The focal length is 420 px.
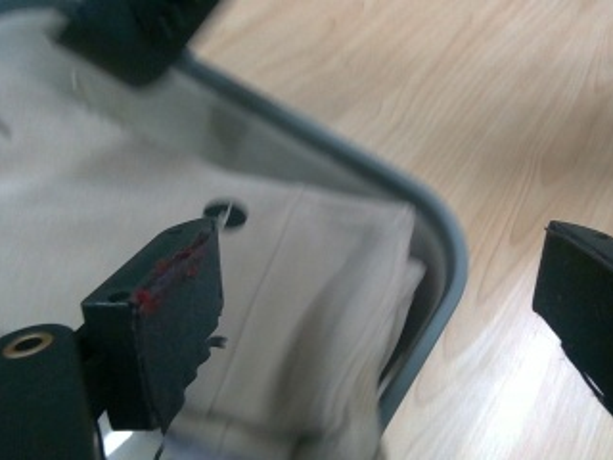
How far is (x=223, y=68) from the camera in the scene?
0.331 meters

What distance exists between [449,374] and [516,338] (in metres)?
0.045

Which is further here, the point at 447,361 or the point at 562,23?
the point at 562,23

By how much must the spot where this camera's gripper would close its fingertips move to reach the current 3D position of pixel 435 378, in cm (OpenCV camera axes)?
(4.7, 6.8, 9.4)

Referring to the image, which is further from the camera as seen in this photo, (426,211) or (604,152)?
(604,152)

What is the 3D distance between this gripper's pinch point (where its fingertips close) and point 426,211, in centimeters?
5.3

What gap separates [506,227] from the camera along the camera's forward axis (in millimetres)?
256

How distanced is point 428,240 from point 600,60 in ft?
1.079

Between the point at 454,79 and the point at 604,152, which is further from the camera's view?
the point at 454,79

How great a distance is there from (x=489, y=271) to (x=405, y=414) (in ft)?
0.323

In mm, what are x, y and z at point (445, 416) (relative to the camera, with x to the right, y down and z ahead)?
(68, 91, 197)

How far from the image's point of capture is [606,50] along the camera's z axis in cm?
35.6

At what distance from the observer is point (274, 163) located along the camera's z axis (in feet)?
0.662

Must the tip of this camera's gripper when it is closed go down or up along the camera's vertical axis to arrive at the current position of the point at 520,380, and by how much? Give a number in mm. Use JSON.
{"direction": "down", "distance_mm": 70}

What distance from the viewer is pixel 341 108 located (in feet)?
1.015

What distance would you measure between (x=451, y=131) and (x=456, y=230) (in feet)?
0.574

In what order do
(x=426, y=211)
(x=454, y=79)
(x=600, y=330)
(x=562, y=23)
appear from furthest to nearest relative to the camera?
(x=562, y=23), (x=454, y=79), (x=426, y=211), (x=600, y=330)

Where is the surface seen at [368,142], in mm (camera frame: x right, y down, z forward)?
(45, -62, 292)

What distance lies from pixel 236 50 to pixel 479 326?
27.8 centimetres

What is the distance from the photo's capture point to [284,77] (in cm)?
32.7

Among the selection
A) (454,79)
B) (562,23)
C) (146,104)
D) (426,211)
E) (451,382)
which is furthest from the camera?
(562,23)

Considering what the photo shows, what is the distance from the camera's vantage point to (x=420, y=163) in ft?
0.926

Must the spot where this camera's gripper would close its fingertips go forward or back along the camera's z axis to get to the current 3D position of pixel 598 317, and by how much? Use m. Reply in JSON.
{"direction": "back", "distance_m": 0.036}

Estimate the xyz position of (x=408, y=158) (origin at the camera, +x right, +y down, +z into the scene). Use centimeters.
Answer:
(7.2, -5.0, 28.5)

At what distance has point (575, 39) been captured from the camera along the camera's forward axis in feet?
1.196

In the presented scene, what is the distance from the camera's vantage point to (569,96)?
12.69 inches

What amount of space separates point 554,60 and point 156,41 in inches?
14.52
